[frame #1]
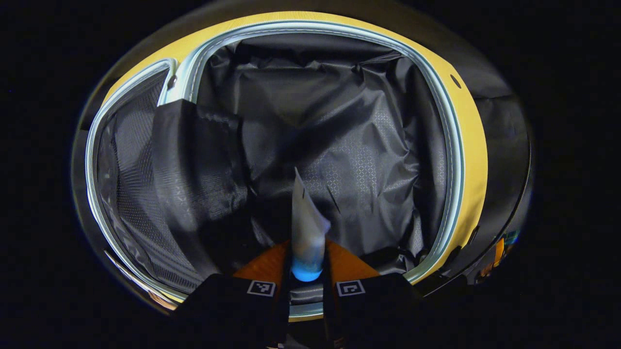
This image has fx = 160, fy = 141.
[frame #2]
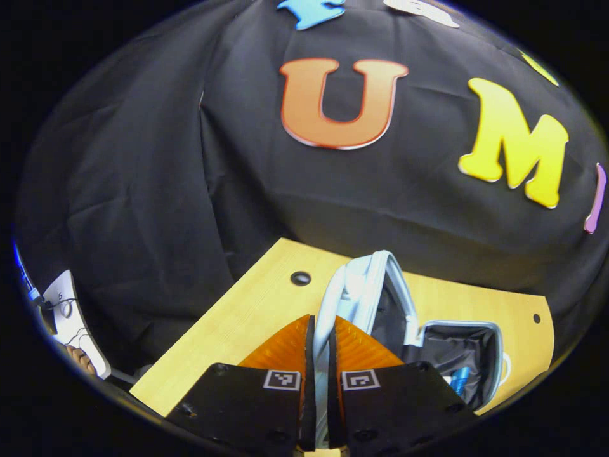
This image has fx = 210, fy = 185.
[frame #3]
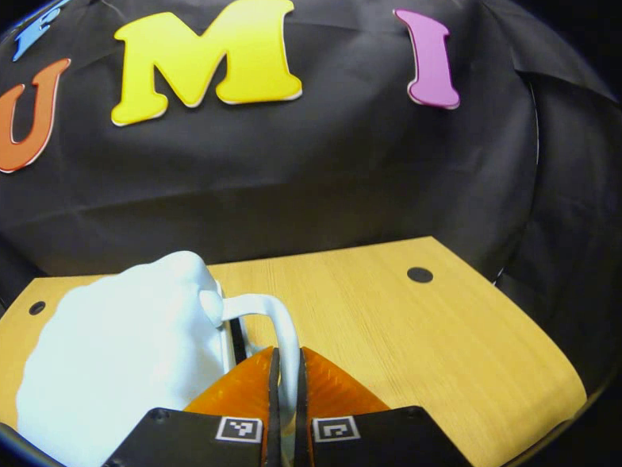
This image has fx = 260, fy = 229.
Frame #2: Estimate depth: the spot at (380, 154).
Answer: Roughly 387 mm.
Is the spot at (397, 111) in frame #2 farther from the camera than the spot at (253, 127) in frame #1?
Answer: Yes.
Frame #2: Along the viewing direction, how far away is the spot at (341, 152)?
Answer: Roughly 422 mm.
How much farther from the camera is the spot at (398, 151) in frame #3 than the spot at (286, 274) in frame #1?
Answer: 357 mm.
